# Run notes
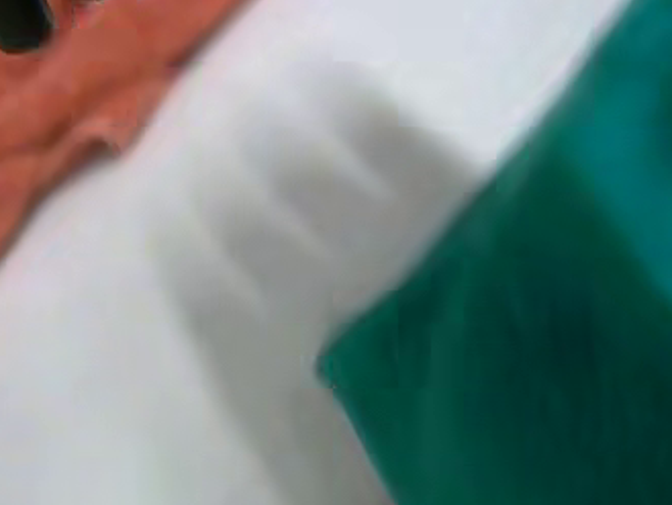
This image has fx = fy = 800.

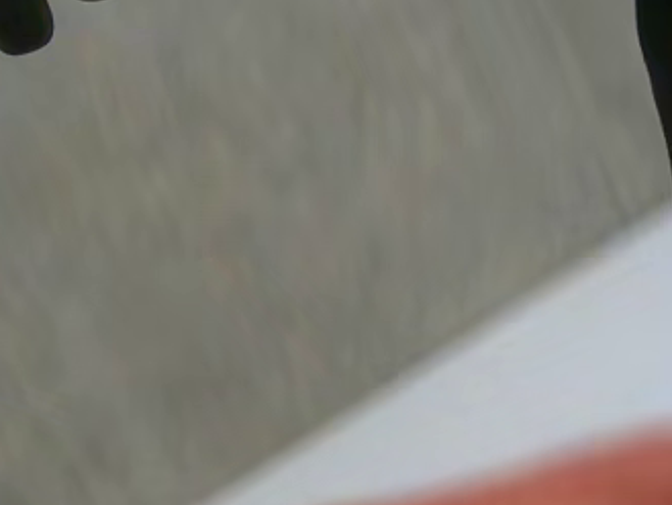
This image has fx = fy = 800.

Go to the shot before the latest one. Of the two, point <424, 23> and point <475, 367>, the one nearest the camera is point <475, 367>.
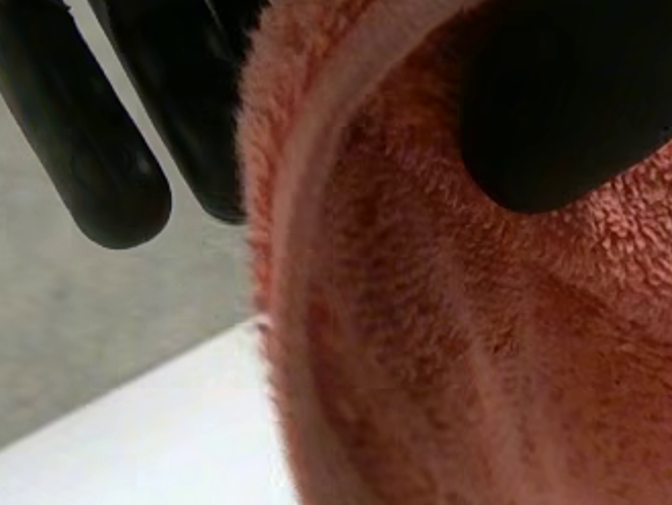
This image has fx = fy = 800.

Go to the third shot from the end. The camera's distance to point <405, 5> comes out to 10.6 inches.
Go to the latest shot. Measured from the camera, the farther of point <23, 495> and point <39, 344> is point <39, 344>.
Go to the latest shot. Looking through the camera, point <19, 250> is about 26.6 inches away.
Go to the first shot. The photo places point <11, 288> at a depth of 11.6 inches.
